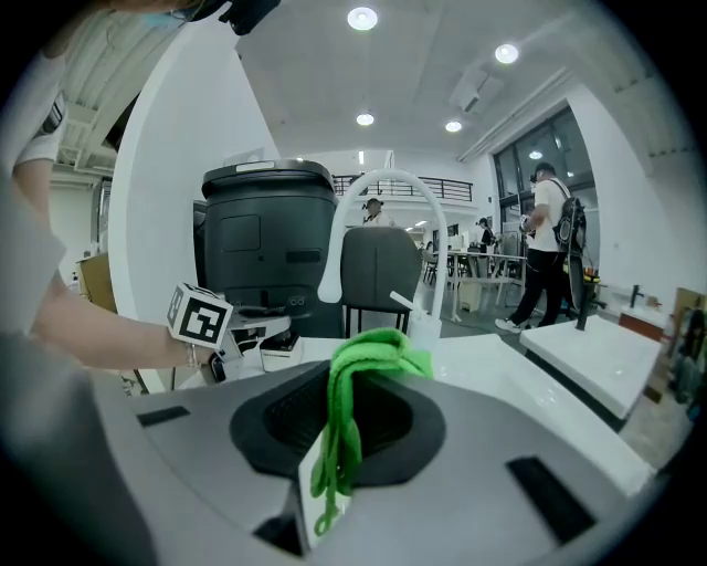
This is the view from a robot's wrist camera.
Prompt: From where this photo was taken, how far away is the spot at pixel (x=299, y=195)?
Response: ~20.6 in.

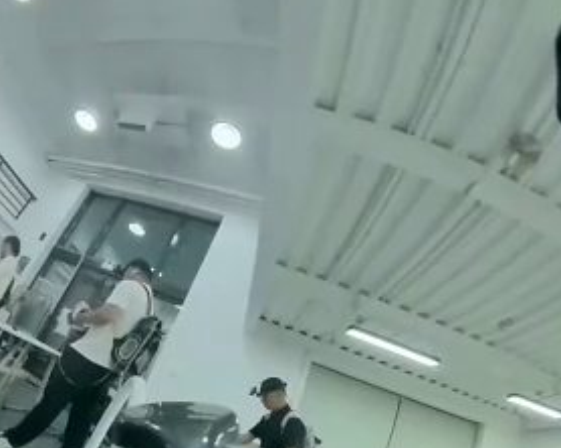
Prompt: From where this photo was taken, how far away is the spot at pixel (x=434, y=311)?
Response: ~128.5 in.

